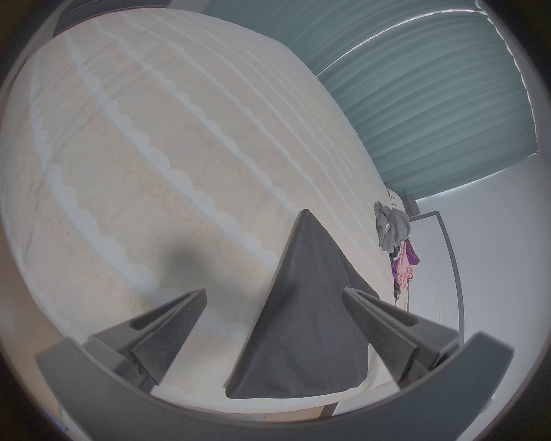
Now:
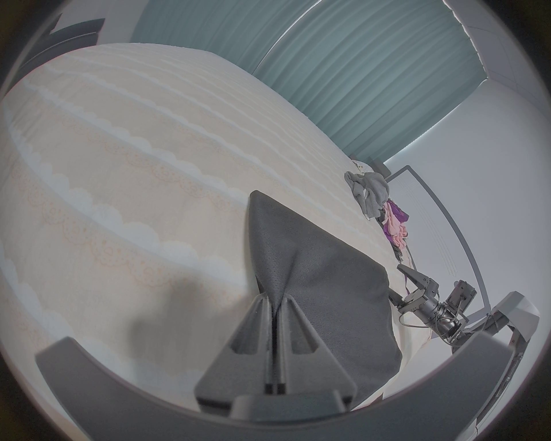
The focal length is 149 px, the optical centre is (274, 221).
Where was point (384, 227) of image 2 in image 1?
[393, 263]
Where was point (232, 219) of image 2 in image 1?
[286, 226]
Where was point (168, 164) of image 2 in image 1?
[250, 170]
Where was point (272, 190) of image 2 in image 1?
[315, 209]
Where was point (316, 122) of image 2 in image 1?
[364, 140]
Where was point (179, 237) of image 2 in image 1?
[253, 232]
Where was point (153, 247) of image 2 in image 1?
[235, 234]
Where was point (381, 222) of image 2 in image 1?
[392, 258]
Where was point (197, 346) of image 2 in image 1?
[246, 307]
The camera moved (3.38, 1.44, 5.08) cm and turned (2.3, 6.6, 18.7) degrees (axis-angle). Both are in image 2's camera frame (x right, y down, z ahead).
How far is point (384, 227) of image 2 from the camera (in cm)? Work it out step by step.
In image 1: (393, 263)
Lens distortion: too large to triangulate
Depth ≈ 58.9 cm
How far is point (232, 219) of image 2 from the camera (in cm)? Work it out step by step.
In image 1: (286, 226)
Lens distortion: small
Corrected for the turn = (286, 226) rotated by (-2.3, -6.6, -18.7) degrees = (271, 231)
Disparity in x = 271 − 232 = 39 px
Pixels from centre = 271 − 274 = -3 px
Depth = (focal length × move right − pixels from centre × move ahead) / disparity = (149 × 3.38 − (-3) × 5.08) / 39 = (503.62 − (-15.24)) / 39 = 518.86 / 39 = 13.3 cm
